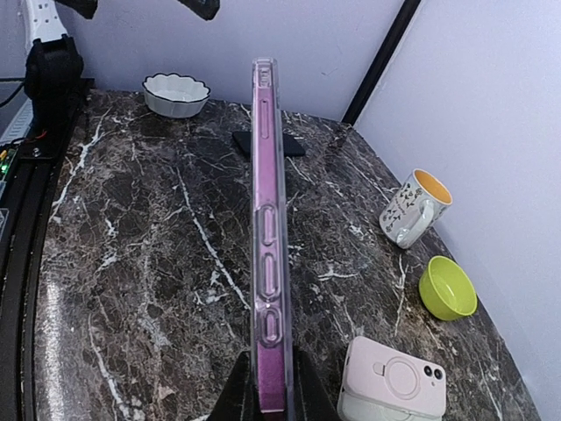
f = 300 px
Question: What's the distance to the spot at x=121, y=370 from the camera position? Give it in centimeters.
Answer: 22.5 centimeters

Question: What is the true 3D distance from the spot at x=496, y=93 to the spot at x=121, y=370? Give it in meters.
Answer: 0.776 meters

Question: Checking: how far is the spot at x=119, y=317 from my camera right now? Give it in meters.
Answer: 0.259 meters

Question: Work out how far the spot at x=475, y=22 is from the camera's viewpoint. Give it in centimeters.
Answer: 49.3 centimeters

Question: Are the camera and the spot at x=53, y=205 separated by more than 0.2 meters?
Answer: yes

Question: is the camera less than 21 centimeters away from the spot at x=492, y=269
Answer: no

